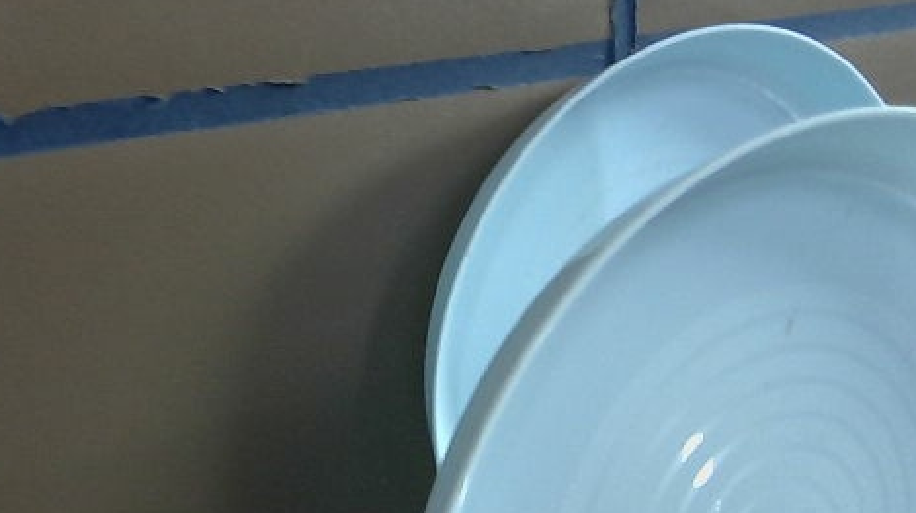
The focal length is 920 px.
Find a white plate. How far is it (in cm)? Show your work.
Position in the image: (702, 92)
Edges: (429, 339), (800, 37)
Size in the image = sqrt((800 - 429)^2 + (339 - 37)^2) = 478 px
Physical size ≈ 13.4 cm
Distance from the camera = focal length * physical size / size in the image = 920 * 13.4 / 478 = 25.8 cm
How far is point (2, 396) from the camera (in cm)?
20.3
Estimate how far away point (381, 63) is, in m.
0.227
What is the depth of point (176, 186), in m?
0.212
